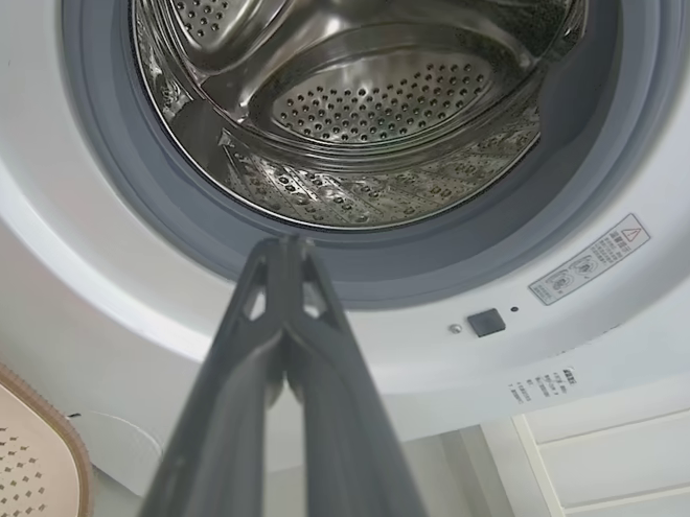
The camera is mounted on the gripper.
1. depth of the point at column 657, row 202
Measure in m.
0.34 m
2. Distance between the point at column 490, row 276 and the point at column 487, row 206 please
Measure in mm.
53 mm
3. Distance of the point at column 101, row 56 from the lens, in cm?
29 cm
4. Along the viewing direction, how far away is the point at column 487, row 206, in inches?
15 in
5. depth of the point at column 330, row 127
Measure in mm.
744 mm
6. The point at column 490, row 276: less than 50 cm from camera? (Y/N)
Y
